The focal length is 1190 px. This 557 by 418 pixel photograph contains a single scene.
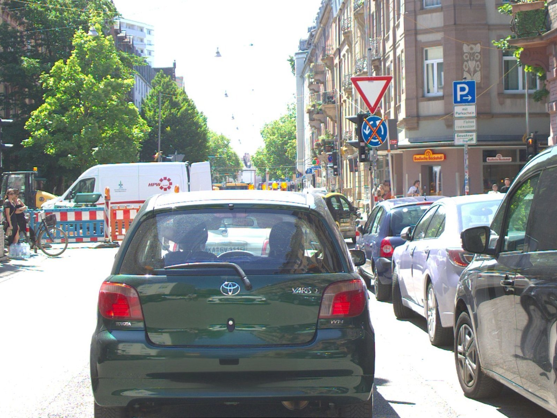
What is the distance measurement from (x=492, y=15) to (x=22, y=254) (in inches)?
1013

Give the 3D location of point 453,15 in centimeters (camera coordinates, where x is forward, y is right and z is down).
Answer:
(4786, 702, -768)

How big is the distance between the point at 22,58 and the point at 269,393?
5444cm

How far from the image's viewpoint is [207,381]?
650 cm

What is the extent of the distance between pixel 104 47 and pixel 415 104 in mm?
14468

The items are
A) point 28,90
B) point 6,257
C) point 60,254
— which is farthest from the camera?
point 28,90

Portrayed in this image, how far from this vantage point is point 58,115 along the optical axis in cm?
5279

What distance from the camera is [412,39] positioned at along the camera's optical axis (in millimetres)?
49518

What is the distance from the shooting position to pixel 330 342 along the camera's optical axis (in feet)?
21.5

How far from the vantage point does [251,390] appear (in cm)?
649

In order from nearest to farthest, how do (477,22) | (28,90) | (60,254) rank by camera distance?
(60,254) → (477,22) → (28,90)

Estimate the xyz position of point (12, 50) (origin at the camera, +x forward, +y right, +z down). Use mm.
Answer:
(64621, -14451, -8535)

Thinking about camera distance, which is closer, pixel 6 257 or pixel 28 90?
pixel 6 257

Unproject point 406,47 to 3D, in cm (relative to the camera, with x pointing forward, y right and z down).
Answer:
(5269, 566, -707)

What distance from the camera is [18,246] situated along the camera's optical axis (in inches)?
1092

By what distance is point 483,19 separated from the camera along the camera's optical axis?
156ft

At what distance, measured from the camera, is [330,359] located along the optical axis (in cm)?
651

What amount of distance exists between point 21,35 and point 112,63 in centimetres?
664

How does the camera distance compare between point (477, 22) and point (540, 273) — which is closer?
point (540, 273)

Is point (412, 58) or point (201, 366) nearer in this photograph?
point (201, 366)

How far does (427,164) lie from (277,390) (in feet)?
141

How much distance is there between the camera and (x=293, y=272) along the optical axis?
22.3ft

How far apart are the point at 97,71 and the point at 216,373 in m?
48.9
